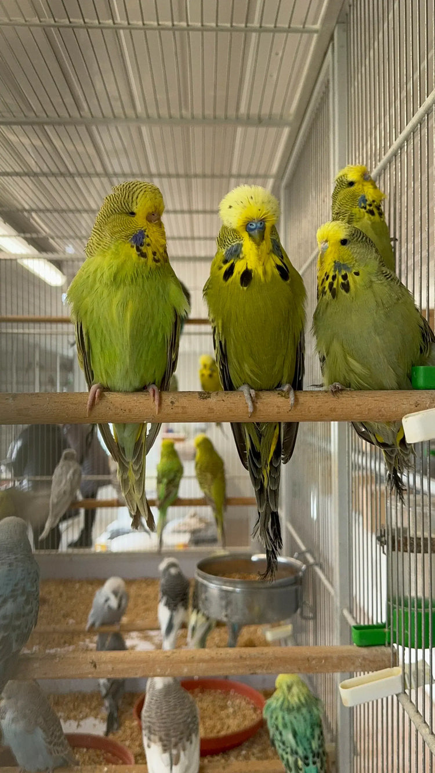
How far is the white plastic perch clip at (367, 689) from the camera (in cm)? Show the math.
Edges: (340, 695), (402, 678)
True span: about 4.3 cm
Span in pixels = sqrt((402 - 340)^2 + (695 - 678)^2) = 64 px
Focal length: about 690 px
Depth = focal length * true span / span in pixels = 690 * 4.3 / 64 = 46.4 cm
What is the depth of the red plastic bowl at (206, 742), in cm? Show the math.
Edges: (135, 718), (262, 718)
True span: about 14.7 cm
Span in pixels = 262 - 135 = 127 px
Depth = focal length * true span / span in pixels = 690 * 14.7 / 127 = 79.9 cm
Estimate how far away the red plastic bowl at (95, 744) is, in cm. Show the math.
Edges: (65, 735), (134, 762)
True span: about 7.2 cm
Span in pixels = sqrt((134 - 65)^2 + (762 - 735)^2) = 74 px
Depth = focal length * true span / span in pixels = 690 * 7.2 / 74 = 67.1 cm
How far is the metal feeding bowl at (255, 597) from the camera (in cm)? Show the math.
Edges: (194, 601), (303, 601)
True span: about 12.2 cm
Span in pixels = 303 - 194 = 109 px
Depth = focal length * true span / span in pixels = 690 * 12.2 / 109 = 77.2 cm
